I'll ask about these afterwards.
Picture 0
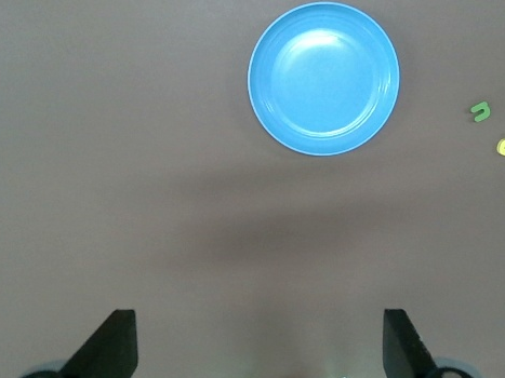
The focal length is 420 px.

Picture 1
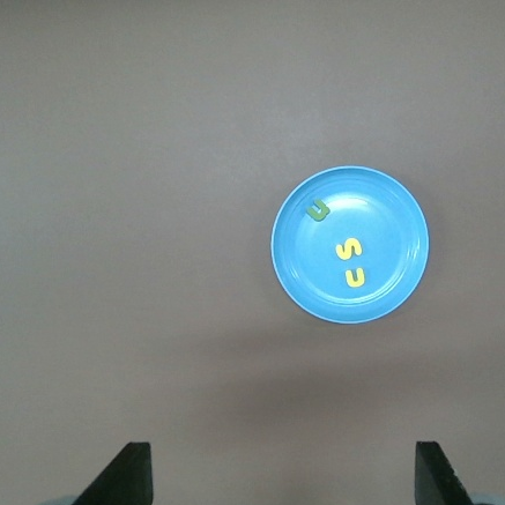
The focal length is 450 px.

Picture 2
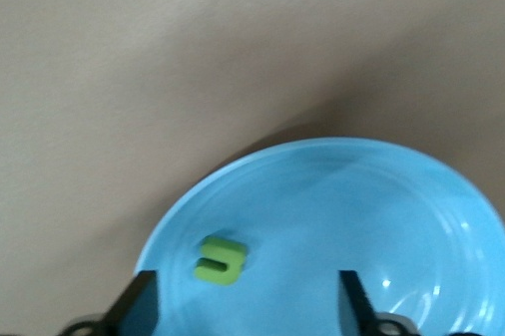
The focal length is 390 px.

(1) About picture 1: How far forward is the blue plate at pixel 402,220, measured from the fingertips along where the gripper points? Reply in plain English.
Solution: The blue plate at pixel 402,220: 41.7 cm.
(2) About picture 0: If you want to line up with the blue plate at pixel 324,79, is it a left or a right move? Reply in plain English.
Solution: I'd say right.
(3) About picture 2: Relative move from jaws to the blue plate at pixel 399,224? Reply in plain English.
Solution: 7.6 cm right, 1.4 cm up and 3.8 cm forward.
